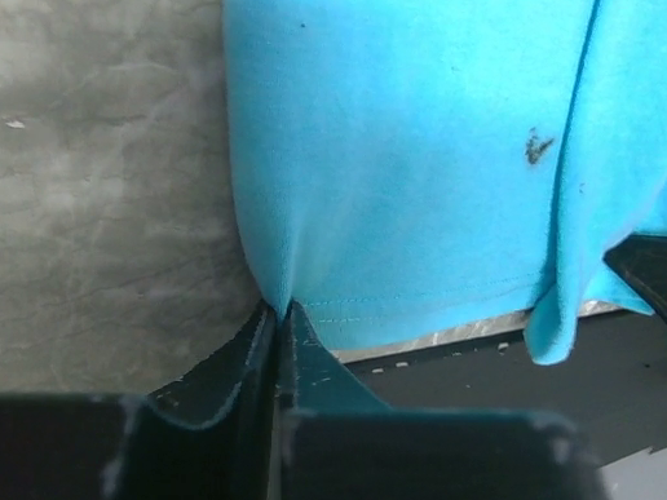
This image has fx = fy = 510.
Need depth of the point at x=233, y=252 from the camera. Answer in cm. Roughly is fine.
14

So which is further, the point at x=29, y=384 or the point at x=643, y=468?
point at x=643, y=468

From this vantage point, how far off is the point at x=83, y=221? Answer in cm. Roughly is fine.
11

